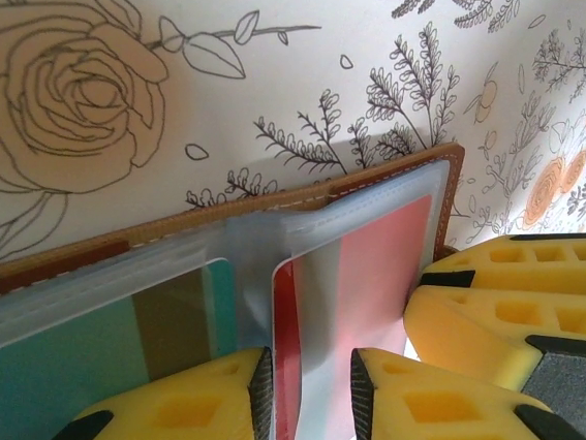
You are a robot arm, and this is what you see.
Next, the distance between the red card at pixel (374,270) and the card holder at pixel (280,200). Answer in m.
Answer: 0.038 meters
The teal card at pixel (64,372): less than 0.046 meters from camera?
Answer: No
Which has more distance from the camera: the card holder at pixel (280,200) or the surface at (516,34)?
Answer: The surface at (516,34)
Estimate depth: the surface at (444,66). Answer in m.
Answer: 0.107 meters
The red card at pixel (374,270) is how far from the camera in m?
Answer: 0.109 meters
